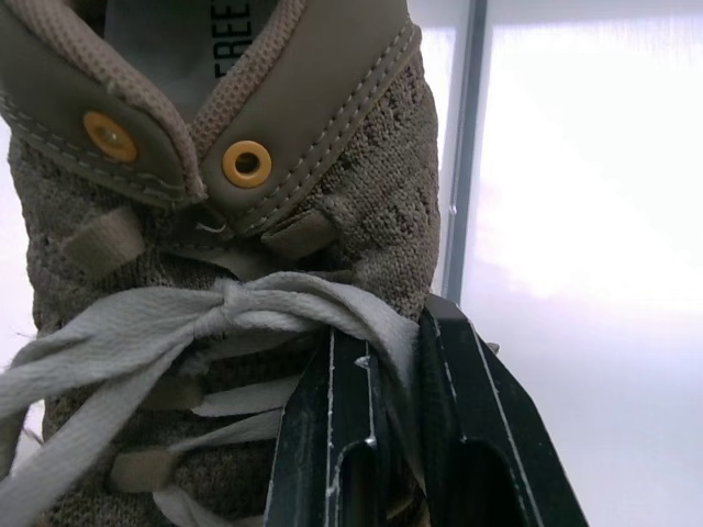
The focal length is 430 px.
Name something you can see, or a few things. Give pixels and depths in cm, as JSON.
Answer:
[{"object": "large grey shoe", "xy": [275, 198], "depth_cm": 7.9}]

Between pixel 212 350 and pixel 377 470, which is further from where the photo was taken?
pixel 212 350

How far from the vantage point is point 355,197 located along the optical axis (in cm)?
8.2

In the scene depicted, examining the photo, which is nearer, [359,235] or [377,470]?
[377,470]

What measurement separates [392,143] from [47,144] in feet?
0.196

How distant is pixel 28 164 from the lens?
7.6 centimetres

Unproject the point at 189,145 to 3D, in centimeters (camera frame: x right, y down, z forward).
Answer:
(-2.6, -1.9, 6.9)

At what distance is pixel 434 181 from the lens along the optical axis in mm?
90

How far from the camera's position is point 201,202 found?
78mm

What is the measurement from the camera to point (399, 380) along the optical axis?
7.7 centimetres

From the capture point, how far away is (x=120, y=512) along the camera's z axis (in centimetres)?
9.1

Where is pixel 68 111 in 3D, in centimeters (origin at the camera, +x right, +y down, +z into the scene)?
(-4.4, -2.4, 6.6)

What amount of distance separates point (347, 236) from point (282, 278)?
0.015 metres

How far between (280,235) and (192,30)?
0.046 meters

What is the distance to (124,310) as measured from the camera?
3.01 inches

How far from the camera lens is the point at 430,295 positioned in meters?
0.093
